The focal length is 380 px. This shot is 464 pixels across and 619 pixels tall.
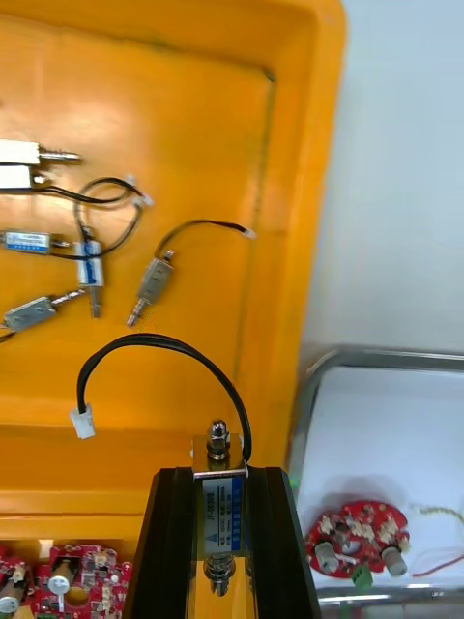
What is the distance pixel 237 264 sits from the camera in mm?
277

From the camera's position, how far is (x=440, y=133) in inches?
11.39

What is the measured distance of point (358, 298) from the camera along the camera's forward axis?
0.30 metres

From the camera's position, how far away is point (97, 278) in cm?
25.0

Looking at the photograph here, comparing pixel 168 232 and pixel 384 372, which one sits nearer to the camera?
pixel 168 232

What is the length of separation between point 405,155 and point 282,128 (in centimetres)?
11.1

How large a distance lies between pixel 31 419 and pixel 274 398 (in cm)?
17.7

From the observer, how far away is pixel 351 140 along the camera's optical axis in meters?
0.28

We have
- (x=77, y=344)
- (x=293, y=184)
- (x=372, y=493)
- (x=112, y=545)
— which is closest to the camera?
(x=293, y=184)

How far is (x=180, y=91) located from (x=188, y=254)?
10.9 cm

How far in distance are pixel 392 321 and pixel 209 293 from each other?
15.2 centimetres

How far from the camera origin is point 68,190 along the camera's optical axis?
0.825ft

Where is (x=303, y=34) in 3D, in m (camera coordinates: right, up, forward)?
(0.046, 0.153, 0.216)

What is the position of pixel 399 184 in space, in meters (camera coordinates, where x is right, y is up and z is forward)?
(0.136, 0.089, 0.290)

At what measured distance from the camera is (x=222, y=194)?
26.8cm

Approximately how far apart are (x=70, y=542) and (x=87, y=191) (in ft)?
0.86

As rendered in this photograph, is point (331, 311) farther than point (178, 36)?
Yes

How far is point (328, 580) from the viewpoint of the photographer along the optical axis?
33.7 centimetres

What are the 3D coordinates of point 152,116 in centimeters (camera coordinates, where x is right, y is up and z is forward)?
(-4.7, 12.3, 25.3)

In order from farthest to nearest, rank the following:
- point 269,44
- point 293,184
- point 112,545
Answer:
point 112,545 > point 269,44 > point 293,184

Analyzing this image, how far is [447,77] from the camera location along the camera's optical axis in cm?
28.3

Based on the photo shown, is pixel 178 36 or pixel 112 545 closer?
pixel 178 36

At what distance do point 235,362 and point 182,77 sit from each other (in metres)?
0.20
